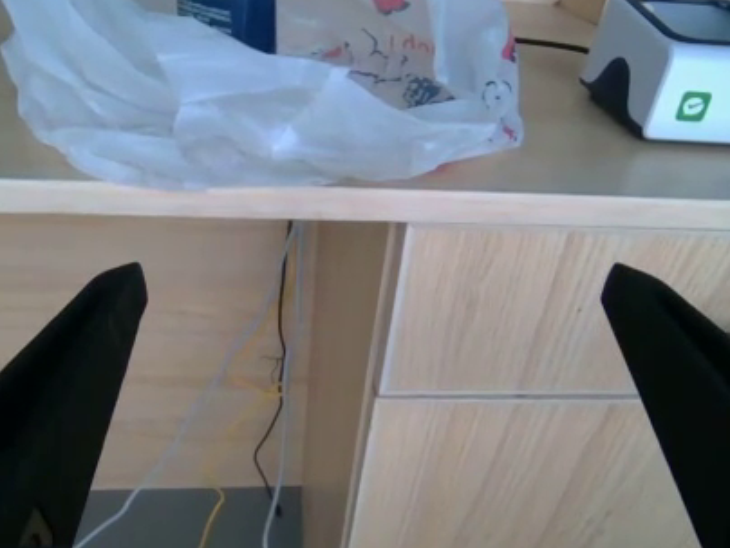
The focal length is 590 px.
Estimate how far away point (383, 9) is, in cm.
39.3
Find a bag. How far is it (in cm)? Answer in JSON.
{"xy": [109, 102], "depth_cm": 28.3}
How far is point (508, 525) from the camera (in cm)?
47.1
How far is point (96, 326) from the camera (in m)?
0.103
